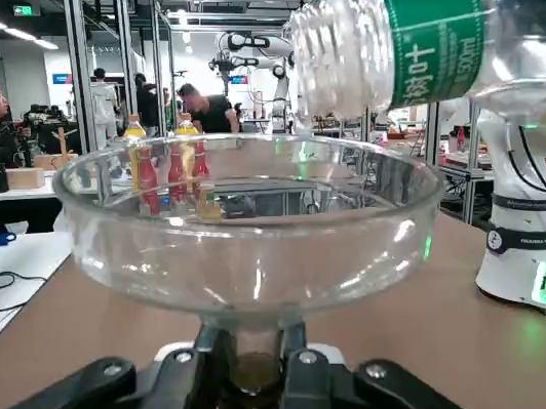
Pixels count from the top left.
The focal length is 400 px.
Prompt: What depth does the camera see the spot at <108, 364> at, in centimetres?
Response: Roughly 10.6 centimetres.

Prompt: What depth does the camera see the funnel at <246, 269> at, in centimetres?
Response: Roughly 9.6 centimetres.

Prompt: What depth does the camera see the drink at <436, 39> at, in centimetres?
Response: Roughly 18.5 centimetres.

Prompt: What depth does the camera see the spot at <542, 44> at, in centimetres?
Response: Roughly 17.3 centimetres.

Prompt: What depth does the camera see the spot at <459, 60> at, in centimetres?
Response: Roughly 19.0 centimetres.

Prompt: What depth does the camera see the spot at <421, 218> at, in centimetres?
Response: Roughly 10.7 centimetres.

